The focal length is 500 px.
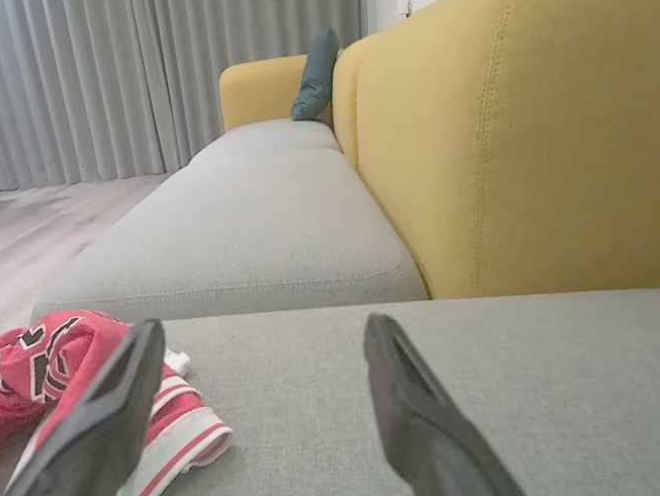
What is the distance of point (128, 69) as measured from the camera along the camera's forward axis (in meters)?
3.572

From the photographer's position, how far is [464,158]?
588 mm

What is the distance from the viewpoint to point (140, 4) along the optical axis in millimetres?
3451

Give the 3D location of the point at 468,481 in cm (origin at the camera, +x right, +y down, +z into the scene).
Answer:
(1.9, 3.2, 6.8)

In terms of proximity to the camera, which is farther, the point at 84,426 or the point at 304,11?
the point at 304,11

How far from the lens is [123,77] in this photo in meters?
3.586

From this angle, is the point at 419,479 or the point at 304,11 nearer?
the point at 419,479

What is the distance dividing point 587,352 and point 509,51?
31.5cm

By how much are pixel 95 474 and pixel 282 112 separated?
9.318 ft

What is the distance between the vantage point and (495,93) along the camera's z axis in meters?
0.546

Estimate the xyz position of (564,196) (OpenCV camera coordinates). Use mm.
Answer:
(242, -51, 563)

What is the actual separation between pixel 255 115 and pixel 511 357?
268.2 centimetres

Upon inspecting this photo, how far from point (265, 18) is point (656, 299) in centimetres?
358.8

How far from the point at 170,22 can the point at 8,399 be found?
3784 millimetres

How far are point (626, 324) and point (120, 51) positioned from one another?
386.7cm

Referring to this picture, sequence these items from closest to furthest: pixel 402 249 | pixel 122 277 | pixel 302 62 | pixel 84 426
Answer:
pixel 84 426 → pixel 122 277 → pixel 402 249 → pixel 302 62

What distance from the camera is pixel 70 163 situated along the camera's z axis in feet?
12.254

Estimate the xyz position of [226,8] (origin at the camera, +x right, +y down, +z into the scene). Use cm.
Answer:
(-72.3, -165.9, 353.7)

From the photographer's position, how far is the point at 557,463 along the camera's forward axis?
0.262 metres

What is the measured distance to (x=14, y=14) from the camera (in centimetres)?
339.0

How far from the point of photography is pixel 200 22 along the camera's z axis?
3546 millimetres

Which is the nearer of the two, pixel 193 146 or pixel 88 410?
pixel 88 410

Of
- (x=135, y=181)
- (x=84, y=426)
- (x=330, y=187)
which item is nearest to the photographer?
(x=84, y=426)
